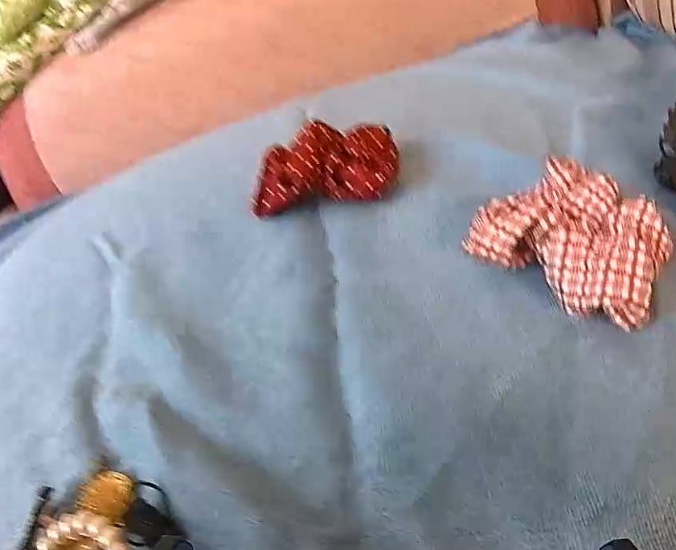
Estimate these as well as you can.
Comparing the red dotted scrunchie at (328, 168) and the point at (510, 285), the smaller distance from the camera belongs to the point at (510, 285).
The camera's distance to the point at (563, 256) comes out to 17.7 cm.
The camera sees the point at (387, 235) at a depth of 26.0 cm.
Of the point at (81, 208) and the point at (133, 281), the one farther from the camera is the point at (81, 208).
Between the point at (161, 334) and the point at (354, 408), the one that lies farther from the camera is the point at (161, 334).
